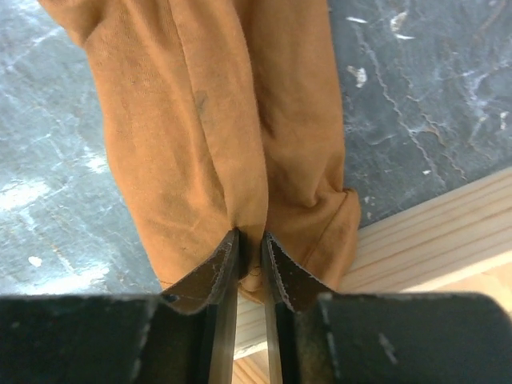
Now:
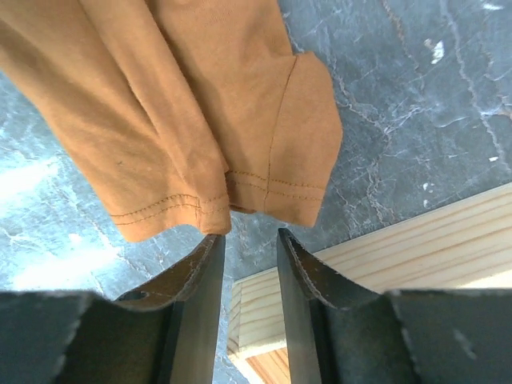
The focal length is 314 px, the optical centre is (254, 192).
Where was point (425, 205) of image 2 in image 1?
[369, 217]
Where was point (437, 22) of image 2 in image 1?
[356, 50]
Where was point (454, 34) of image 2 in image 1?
[374, 61]
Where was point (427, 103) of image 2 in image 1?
[358, 123]
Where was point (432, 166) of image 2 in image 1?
[371, 180]
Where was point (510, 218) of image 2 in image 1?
[441, 227]
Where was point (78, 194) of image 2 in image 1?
[35, 219]
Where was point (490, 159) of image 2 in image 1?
[423, 172]
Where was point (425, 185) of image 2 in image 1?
[366, 198]
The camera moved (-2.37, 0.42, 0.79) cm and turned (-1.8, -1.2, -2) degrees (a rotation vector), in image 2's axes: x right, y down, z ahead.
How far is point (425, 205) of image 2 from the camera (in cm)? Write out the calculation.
Match in image 1: (369, 217)
Lens distortion: small
Without the rotation = (369, 217) rotated by (1.8, 1.2, 2) degrees = (375, 211)
Shift in x = 375 − 425 = -50 px
Pixels from centre = 375 − 254 = 121 px
Depth = (focal length × move right − pixels from centre × move ahead) ÷ shift = (314 × (-2.37) − 121 × 0.79) ÷ (-50) = (-744.18 − 95.59) ÷ (-50) = -839.77 ÷ (-50) = 16.8 cm
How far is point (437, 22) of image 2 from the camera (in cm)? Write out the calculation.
Match in image 1: (356, 50)
Lens distortion: small
Without the rotation = (356, 50) rotated by (1.8, 1.2, 2) degrees = (370, 41)
Shift in x = 370 − 437 = -67 px
Pixels from centre = 370 − 254 = 116 px
Depth = (focal length × move right − pixels from centre × move ahead) ÷ shift = (314 × (-2.37) − 116 × 0.79) ÷ (-67) = (-744.18 − 91.64) ÷ (-67) = -835.82 ÷ (-67) = 12.5 cm
